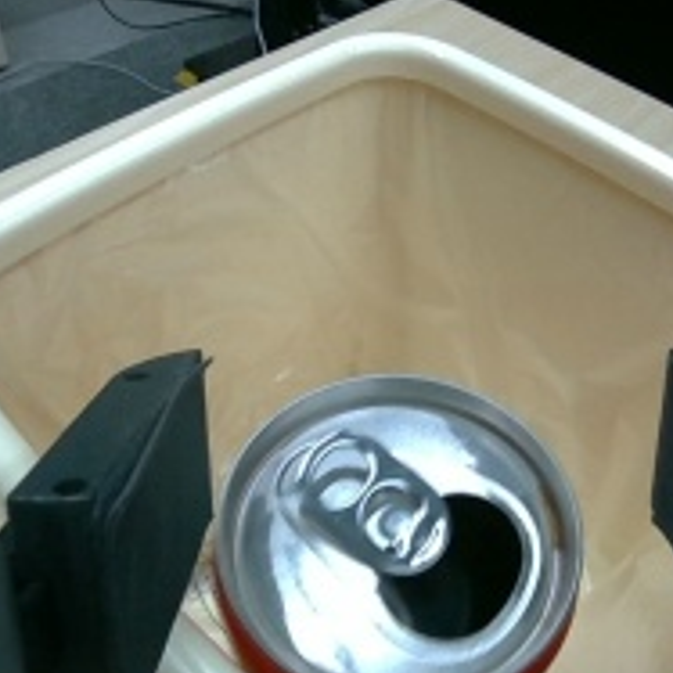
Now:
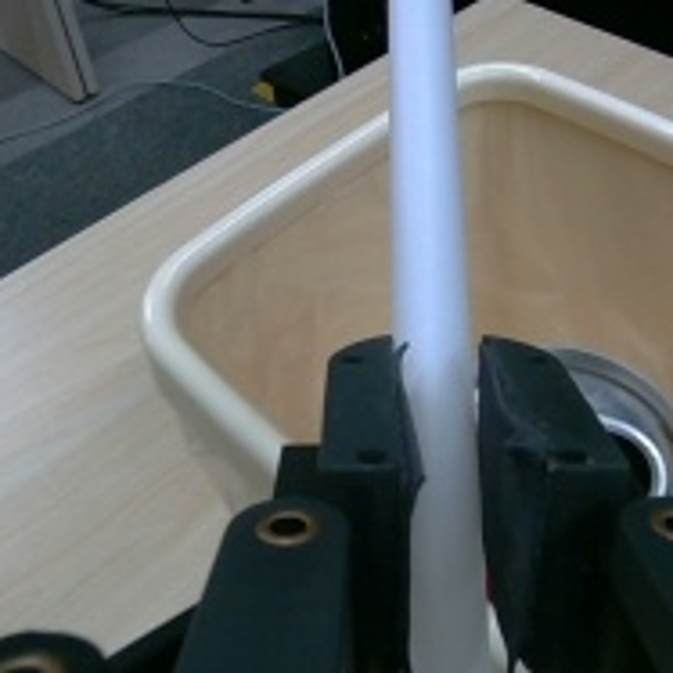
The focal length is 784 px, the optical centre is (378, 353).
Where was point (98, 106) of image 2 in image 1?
[7, 80]
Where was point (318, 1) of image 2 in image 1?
out of view
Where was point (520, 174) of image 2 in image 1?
[420, 168]
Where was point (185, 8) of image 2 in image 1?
out of view
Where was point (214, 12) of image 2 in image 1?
out of view
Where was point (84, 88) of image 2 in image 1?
out of view
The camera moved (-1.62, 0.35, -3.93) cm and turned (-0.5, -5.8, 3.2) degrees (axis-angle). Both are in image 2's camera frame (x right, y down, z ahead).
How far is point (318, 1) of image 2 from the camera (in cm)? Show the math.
In image 1: out of view, so can't triangulate
Estimated depth ≈ 183.0 cm
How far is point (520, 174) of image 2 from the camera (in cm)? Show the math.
In image 1: (420, 168)
Lens distortion: small
With the camera's turn undone = (420, 168) rotated by (0.5, 5.8, -3.2) degrees = (490, 155)
Parallax in x = 490 − 520 = -30 px
Pixels from centre = 490 − 378 = 112 px
Depth = (focal length × move right − pixels from centre × move ahead) ÷ parallax = (784 × (-1.62) − 112 × (-3.93)) ÷ (-30) = (-1270.08 − (-440.16)) ÷ (-30) = -829.92 ÷ (-30) = 27.7 cm
